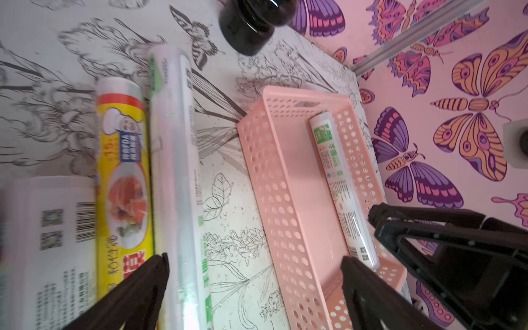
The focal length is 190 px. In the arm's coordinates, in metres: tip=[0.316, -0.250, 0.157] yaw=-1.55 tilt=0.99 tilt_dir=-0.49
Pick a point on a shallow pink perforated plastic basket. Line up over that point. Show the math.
Shallow pink perforated plastic basket: at (301, 194)
Spot straight below the gripper: (191, 253)
Error right in the picture ≈ 0.204 m
Error up in the picture ≈ 0.079 m
Picture right, in the arm's axes = (cos(yaw), sin(yaw)) = (cos(-1.55), sin(-1.55)) = (0.021, -1.000)
Picture up, in the arm's axes = (-sin(yaw), cos(yaw)) = (1.000, 0.021)
Move = error right × picture right + error up × picture up = 0.204 × (0.021, -1.000) + 0.079 × (1.000, 0.021) = (0.083, -0.202) m
New position = tip + move = (0.316, -0.250) + (0.083, -0.202) = (0.399, -0.452) m
Length of the move = √(0.083² + (-0.202)²) = 0.218 m
Already lined up (within 0.02 m)? 0.218 ≥ 0.02, so no
